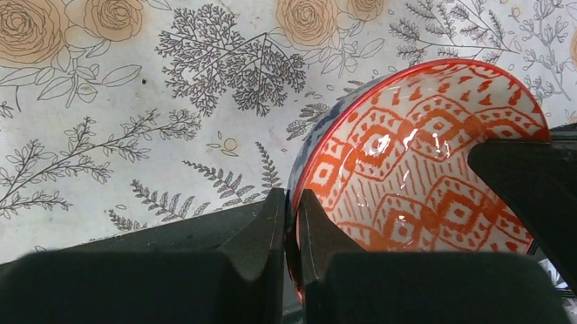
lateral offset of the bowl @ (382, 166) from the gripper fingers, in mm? Lining my fingers up with the bowl @ (382, 166) takes a sideways move of 42 mm to the right.
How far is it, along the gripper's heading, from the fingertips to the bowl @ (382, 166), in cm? Along the gripper's pointing direction, the bowl @ (382, 166) lies ahead of the fingertips by 2.9 cm.
